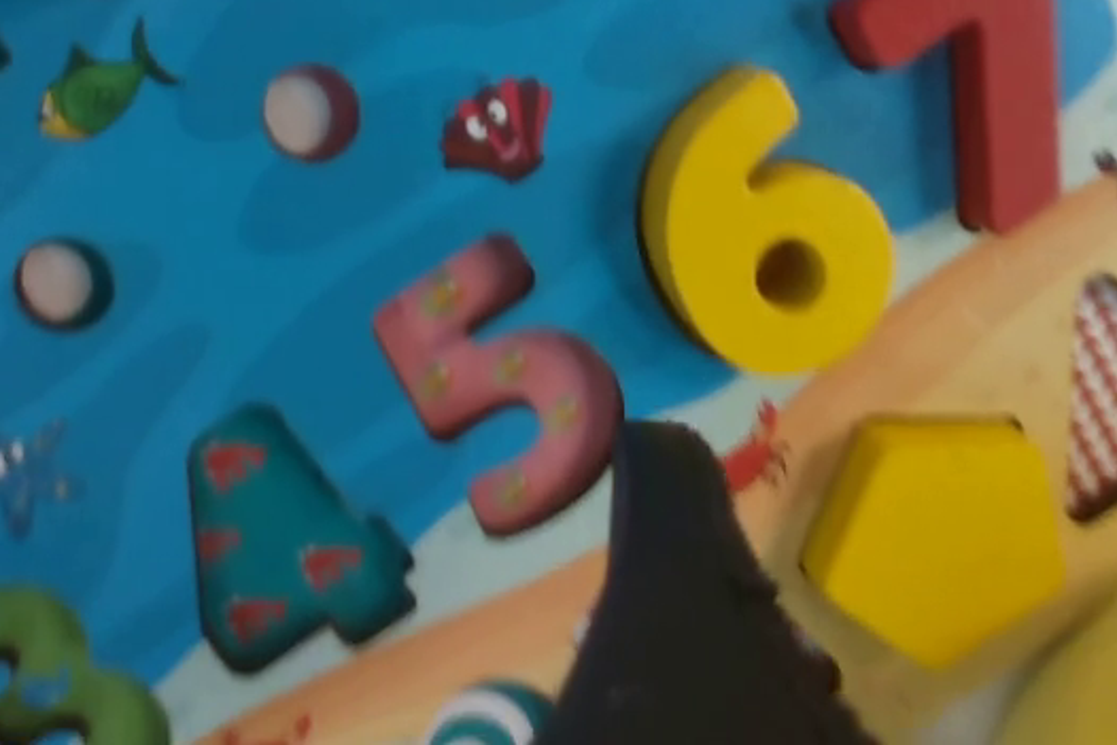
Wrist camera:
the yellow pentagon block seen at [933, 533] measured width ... 3.4 centimeters
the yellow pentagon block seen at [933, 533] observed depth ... 17.8 centimeters
